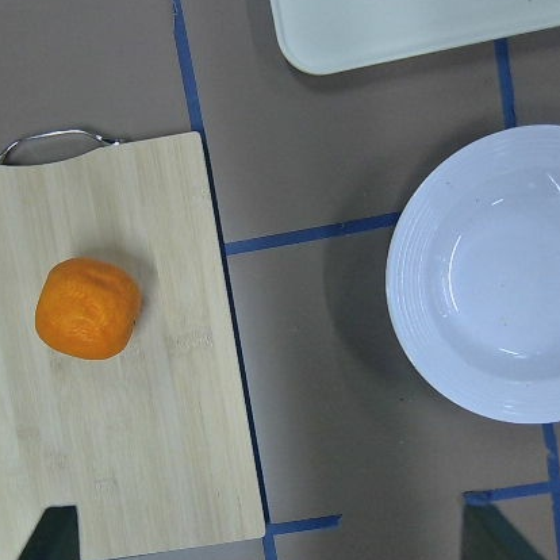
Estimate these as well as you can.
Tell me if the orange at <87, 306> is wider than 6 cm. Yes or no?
Yes.

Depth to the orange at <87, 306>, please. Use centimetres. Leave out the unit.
44.3

